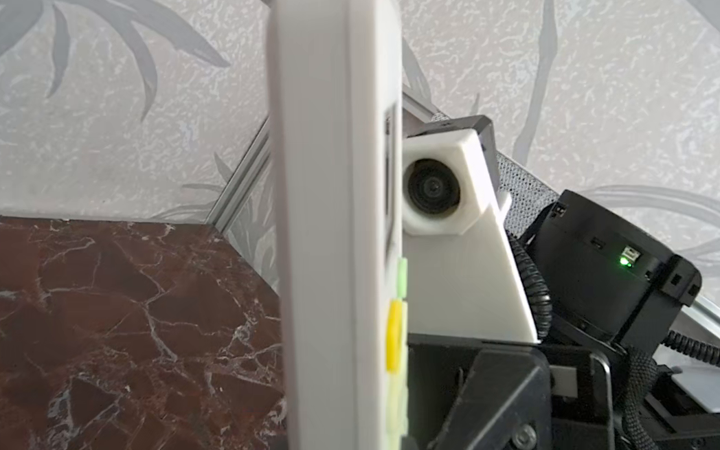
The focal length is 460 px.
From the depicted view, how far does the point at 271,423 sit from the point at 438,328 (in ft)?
1.288

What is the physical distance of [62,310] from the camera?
44.5 centimetres

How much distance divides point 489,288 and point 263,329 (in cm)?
52.9

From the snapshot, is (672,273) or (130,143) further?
(130,143)

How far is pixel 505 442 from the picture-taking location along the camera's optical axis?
0.432 ft

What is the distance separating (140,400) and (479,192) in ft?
1.284

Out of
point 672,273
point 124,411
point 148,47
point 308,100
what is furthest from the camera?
point 148,47

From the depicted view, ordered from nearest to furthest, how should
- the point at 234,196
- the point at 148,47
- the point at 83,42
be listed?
1. the point at 83,42
2. the point at 148,47
3. the point at 234,196

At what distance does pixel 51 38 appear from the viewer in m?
0.462

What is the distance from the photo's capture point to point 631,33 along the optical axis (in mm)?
636

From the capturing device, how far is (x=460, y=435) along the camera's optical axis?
12.7 cm

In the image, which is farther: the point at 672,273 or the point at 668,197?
the point at 668,197

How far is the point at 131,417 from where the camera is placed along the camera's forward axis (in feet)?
1.319

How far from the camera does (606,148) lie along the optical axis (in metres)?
0.644

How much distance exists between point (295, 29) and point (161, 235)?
681 mm

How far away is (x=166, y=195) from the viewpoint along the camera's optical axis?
2.405 feet

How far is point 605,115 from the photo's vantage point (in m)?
0.645

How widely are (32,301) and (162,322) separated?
13.0cm

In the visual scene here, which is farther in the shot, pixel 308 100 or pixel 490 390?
pixel 490 390

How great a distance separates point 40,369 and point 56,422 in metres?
0.050

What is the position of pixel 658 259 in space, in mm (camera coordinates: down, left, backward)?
(14, -132, -209)

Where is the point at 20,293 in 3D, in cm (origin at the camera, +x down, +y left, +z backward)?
(5.9, 31.8, -42.9)

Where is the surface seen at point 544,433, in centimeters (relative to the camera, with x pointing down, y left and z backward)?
(5.9, -5.6, -14.5)
